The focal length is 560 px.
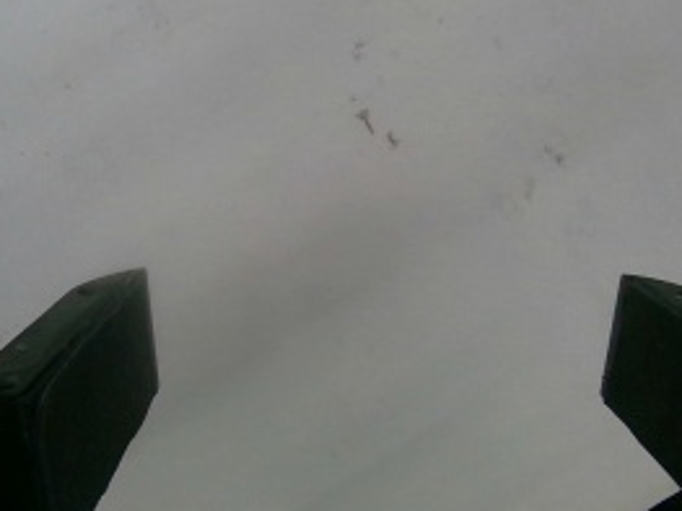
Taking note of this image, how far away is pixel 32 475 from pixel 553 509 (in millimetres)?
178

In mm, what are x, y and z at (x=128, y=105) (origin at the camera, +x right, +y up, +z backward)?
(-63, 45, -165)

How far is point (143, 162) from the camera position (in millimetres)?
167

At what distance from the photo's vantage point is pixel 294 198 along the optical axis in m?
0.172

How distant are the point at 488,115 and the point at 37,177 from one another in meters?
0.138

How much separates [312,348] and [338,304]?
0.64 inches

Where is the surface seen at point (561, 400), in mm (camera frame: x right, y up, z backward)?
(72, -48, -187)

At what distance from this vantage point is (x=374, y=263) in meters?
0.176

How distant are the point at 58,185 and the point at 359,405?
115 millimetres

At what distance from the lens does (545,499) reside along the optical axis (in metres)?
0.190

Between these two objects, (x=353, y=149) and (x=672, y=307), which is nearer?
(x=672, y=307)

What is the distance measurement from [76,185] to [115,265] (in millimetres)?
27

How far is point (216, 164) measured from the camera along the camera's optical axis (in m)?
0.169

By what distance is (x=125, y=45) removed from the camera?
0.163 meters

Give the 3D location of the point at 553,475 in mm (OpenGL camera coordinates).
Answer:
(71, -74, -190)

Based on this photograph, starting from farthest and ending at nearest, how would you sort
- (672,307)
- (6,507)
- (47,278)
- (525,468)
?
(525,468) → (47,278) → (672,307) → (6,507)

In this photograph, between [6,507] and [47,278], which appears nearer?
[6,507]

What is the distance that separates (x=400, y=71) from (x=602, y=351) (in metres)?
0.111

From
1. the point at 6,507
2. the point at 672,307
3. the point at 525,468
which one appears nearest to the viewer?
the point at 6,507

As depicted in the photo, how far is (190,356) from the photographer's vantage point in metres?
0.174

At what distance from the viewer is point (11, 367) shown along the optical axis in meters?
0.067

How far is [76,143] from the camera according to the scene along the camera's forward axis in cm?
16.5
